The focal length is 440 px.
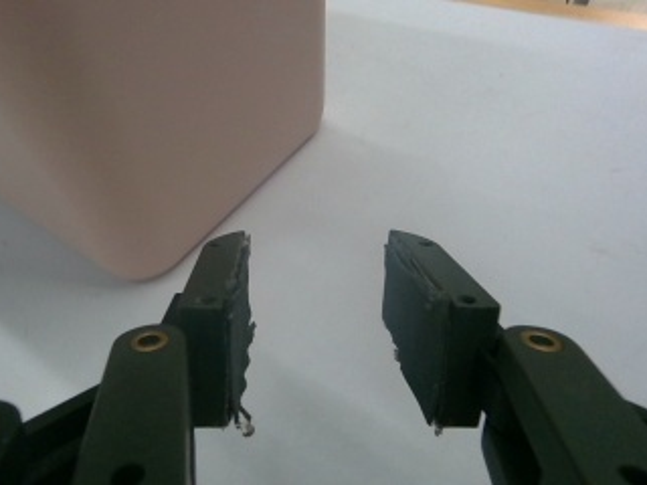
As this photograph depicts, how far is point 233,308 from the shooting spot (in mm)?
78

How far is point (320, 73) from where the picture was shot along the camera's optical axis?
0.215m

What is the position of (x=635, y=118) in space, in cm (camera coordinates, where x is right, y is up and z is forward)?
(16.2, 6.5, 24.5)

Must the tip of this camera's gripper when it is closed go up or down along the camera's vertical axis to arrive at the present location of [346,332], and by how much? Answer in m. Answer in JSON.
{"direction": "down", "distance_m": 0.027}

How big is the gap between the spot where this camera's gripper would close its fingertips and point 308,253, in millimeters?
76

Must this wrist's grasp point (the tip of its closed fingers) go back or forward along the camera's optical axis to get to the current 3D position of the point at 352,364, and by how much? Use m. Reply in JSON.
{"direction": "forward", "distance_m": 0.043}

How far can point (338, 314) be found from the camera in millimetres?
169

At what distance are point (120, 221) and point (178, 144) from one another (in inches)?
1.34

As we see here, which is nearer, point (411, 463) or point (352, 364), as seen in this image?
point (411, 463)

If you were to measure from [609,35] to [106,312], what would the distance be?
13.68 inches

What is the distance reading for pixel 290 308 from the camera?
17.0 cm

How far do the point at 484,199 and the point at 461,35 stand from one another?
165 mm

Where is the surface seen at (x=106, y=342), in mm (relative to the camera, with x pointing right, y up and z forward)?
(-83, -38, 161)

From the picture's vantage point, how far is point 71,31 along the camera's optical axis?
10.4cm

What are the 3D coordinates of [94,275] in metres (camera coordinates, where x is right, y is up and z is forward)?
(-0.099, -0.014, 0.181)

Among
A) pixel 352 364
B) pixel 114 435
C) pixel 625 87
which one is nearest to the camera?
pixel 114 435

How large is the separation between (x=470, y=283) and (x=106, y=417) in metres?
0.063

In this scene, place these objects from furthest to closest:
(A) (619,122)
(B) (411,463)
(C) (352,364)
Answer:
(A) (619,122) → (C) (352,364) → (B) (411,463)

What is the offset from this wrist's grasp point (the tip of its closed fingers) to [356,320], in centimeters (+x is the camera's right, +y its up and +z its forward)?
(1.5, -2.3, 5.4)

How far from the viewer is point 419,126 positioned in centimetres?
24.5

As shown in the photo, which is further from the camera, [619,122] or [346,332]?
[619,122]

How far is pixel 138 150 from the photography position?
137 millimetres

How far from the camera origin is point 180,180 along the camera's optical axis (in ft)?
0.524

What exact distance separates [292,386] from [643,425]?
0.357 feet

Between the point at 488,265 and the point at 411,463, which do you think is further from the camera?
the point at 488,265

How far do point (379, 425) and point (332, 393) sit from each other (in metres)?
0.018

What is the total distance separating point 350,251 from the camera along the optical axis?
189 millimetres
